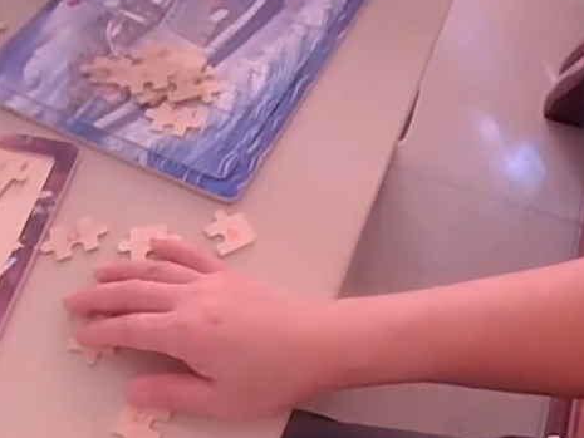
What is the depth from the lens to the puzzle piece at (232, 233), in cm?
46.5
